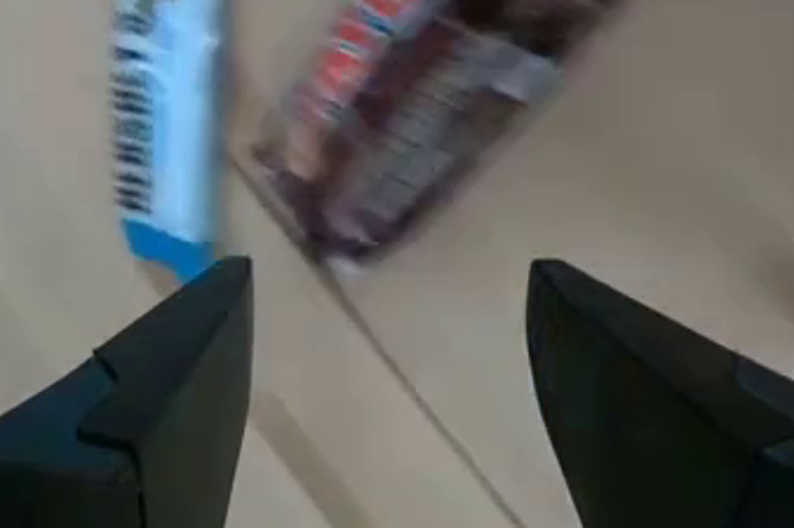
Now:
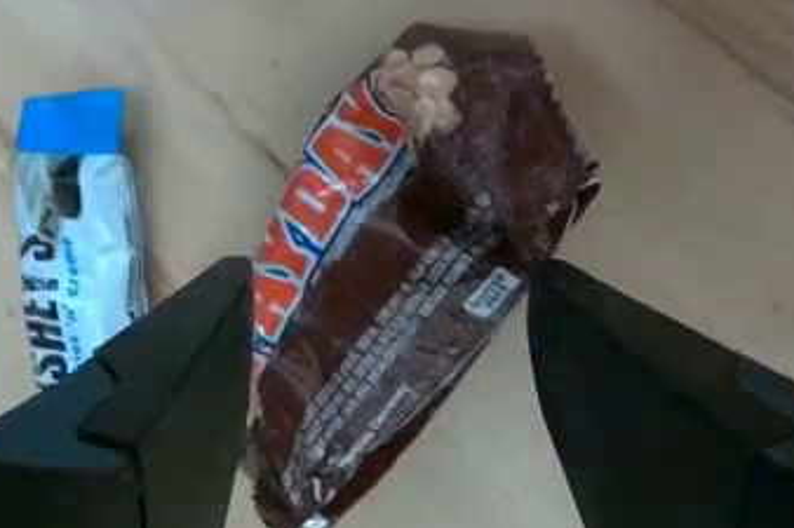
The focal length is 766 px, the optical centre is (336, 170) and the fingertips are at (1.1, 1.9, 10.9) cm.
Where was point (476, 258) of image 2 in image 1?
[518, 47]
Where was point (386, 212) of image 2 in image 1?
[447, 6]
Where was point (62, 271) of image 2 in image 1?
[155, 45]
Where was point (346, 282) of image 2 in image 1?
[408, 60]
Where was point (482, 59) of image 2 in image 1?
out of view
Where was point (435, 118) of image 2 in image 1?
out of view
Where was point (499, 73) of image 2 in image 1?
out of view
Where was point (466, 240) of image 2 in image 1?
[511, 31]
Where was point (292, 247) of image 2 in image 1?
[365, 29]
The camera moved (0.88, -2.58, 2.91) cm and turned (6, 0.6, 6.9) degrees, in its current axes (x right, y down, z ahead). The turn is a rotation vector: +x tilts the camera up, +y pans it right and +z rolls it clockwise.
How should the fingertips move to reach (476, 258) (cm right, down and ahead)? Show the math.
In image 1: (518, 47)
Lens distortion: small
Corrected for the turn = (518, 47) rotated by (-6, -0.6, -6.9) degrees = (496, 108)
Shift in y = 108 - 258 = -150 px
Pixels from centre = 108 - 170 = -62 px
Depth = (focal length * move down - pixels from centre * move ahead) / shift = (766 * (-2.58) - (-62) * 2.91) / (-150) = (-1976.28 - (-180.42)) / (-150) = -1795.86 / (-150) = 12.0 cm
Right of the camera = (x - centre x) * depth / focal length = (476 - 336) * 12.0 / 766 = 2.2 cm
Down from the camera = (y - centre y) * depth / focal length = (258 - 170) * 12.0 / 766 = 1.4 cm
From the fingertips = (right, down, depth) - fingertips = (2.2, 1.4, 12.0) - (1.1, 1.9, 10.9) = (1.1, -0.5, 1.1) cm
Would the fingertips close on that exact spot? maybe
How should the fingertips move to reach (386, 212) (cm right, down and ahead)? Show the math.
In image 1: (447, 6)
Lens distortion: small
Corrected for the turn = (447, 6) rotated by (-6, -0.6, -6.9) degrees = (422, 77)
Shift in y = 77 - 212 = -135 px
Pixels from centre = 77 - 170 = -93 px
Depth = (focal length * move down - pixels from centre * move ahead) / shift = (766 * (-2.58) - (-93) * 2.91) / (-135) = (-1976.28 - (-270.63)) / (-135) = -1705.65 / (-135) = 12.6 cm
Right of the camera = (x - centre x) * depth / focal length = (386 - 336) * 12.6 / 766 = 0.8 cm
Down from the camera = (y - centre y) * depth / focal length = (212 - 170) * 12.6 / 766 = 0.7 cm
From the fingertips = (right, down, depth) - fingertips = (0.8, 0.7, 12.6) - (1.1, 1.9, 10.9) = (-0.3, -1.2, 1.7) cm
Would the fingertips close on that exact spot? no
